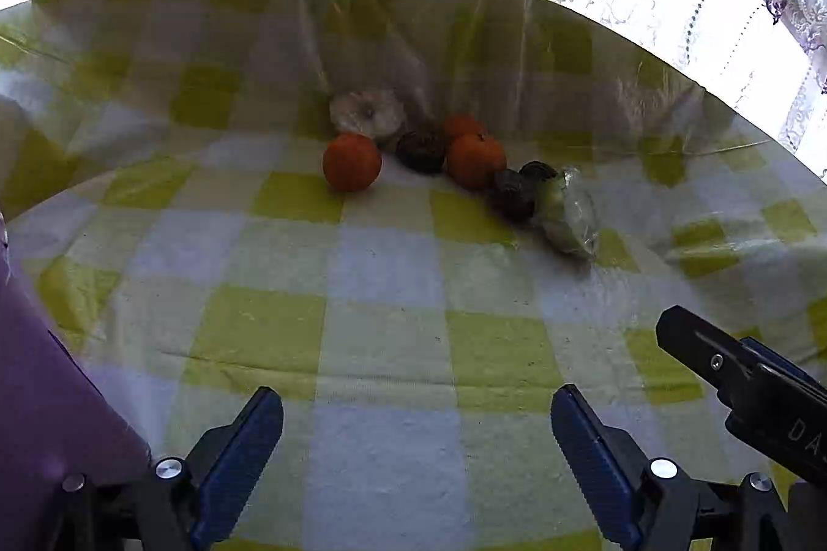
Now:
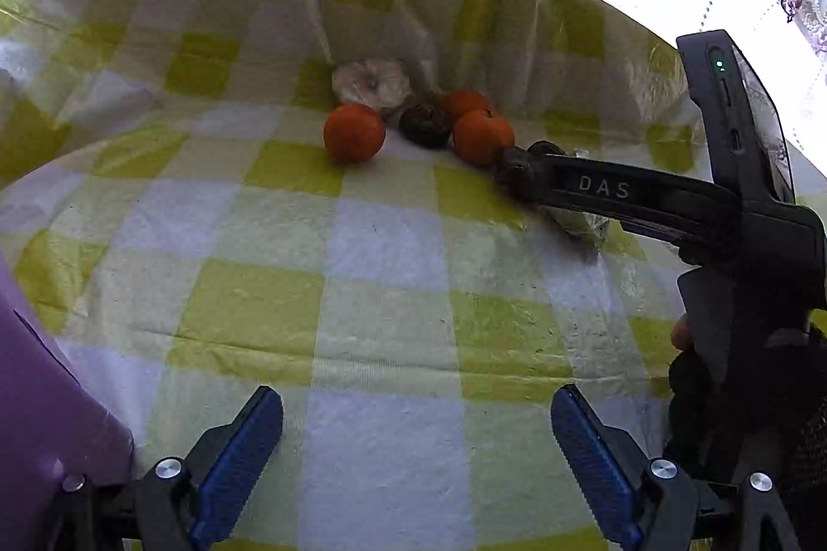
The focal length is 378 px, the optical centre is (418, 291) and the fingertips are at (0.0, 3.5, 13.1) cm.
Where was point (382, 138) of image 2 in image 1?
[379, 166]
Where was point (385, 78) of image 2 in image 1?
[380, 107]
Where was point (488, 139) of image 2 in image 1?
[481, 163]
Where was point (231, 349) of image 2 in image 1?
[240, 369]
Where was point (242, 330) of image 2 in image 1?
[251, 350]
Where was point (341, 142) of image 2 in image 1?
[339, 171]
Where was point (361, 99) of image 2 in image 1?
[358, 128]
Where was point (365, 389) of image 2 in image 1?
[366, 402]
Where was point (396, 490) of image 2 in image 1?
[398, 495]
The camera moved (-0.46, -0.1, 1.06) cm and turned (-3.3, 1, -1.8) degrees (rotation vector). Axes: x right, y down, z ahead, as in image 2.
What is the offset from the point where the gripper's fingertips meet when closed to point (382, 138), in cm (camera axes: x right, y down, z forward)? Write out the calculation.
Match in image 1: (379, 166)
Lens distortion: small
With the camera's turn undone = (379, 166) rotated by (3.3, -1, 1.8) degrees = (376, 140)
Disparity in x = 376 - 382 = -6 px, too small to triangulate
Estimated depth ≈ 22.2 cm
Right of the camera ≈ -2.2 cm
Down from the camera ≈ -9.6 cm
From the fingertips = (right, down, depth) - fingertips = (-2.2, -9.6, 22.2) - (0.0, 3.5, 13.1) = (-2.2, -13.1, 9.1) cm
Between the fingers? no
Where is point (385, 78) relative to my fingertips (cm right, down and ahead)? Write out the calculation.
Match in image 1: (380, 107)
Lens distortion: too large to triangulate
Estimated depth ≈ 26.5 cm
Right of the camera ≈ -2.6 cm
Down from the camera ≈ -16.9 cm
From the fingertips = (right, down, depth) - fingertips = (-2.6, -16.9, 26.5) - (0.0, 3.5, 13.1) = (-2.6, -20.4, 13.4) cm
Between the fingers? no
